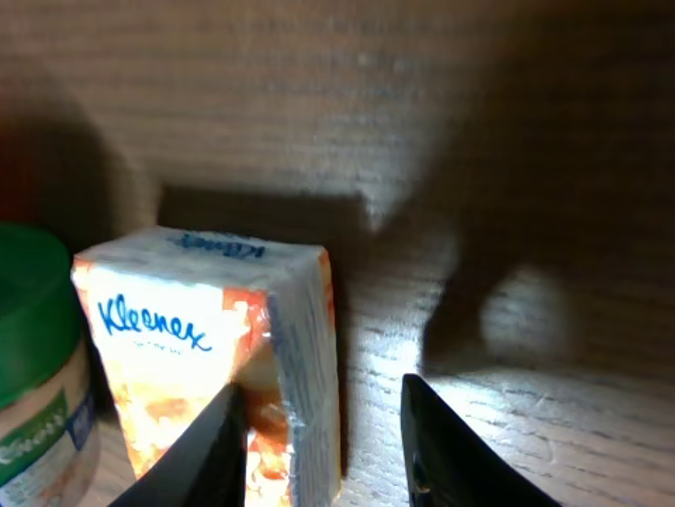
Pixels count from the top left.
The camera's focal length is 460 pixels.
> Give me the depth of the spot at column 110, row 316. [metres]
0.098 m.
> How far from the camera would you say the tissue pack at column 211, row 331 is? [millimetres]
90 mm.
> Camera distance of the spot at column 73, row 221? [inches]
5.1 in.
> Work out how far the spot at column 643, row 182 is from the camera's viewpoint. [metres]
0.074 m.
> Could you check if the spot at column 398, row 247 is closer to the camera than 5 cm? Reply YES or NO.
NO.
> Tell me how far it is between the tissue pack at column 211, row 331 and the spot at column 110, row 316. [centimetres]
2.6 cm.
